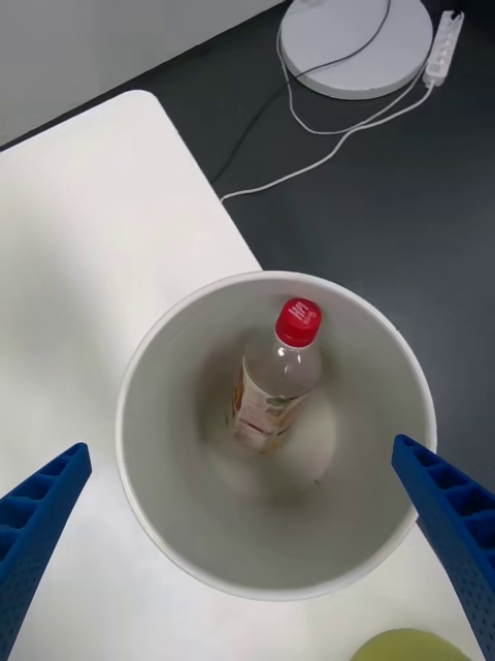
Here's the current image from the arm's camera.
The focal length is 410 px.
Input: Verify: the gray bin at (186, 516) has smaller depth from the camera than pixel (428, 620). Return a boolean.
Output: true
